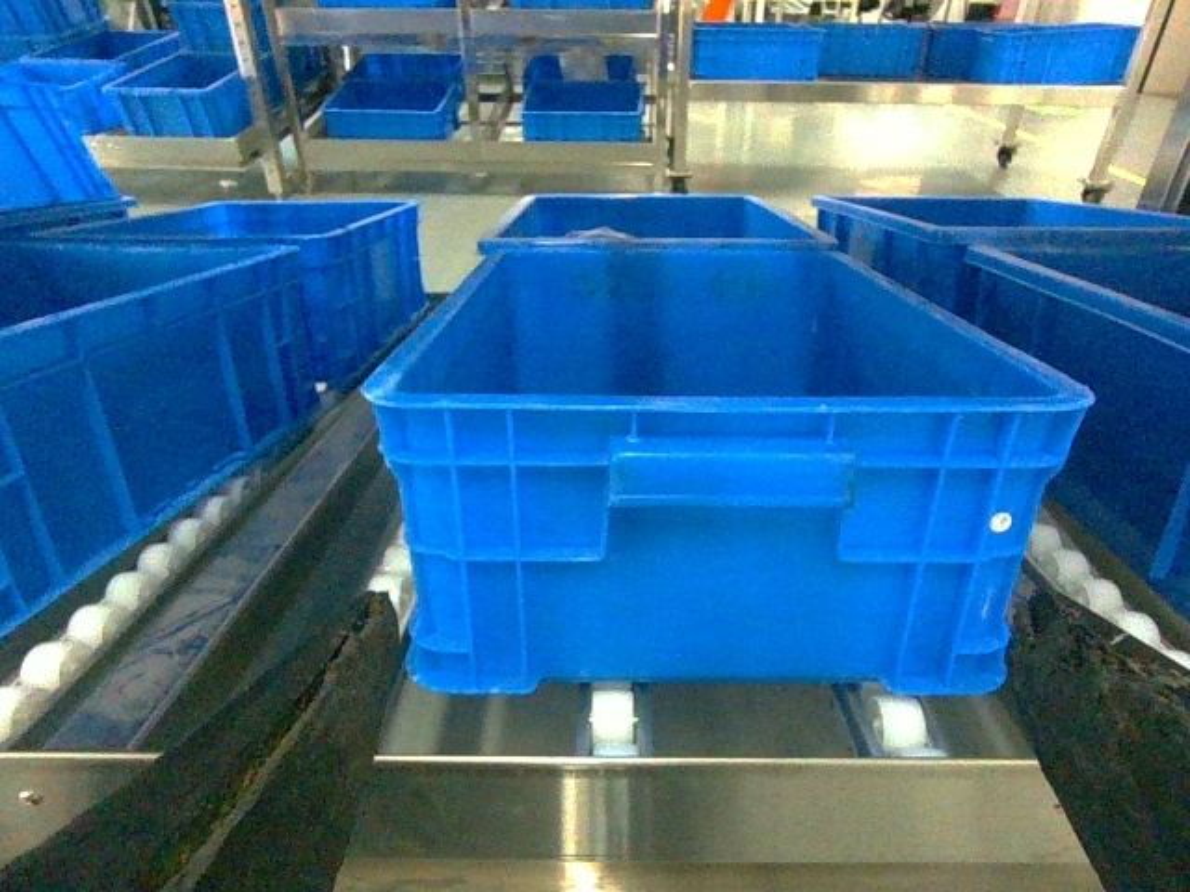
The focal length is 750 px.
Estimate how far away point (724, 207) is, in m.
1.003
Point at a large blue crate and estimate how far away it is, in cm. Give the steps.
Position in the image: (679, 463)
Edges: (393, 470), (1057, 470)
Apparent size = 1057 - 393 = 664 px
Physical size ≈ 29.4 cm
Distance = focal length * physical size / apparent size = 750 * 29.4 / 664 = 33.2 cm
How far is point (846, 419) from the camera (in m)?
0.313
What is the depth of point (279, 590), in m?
0.473
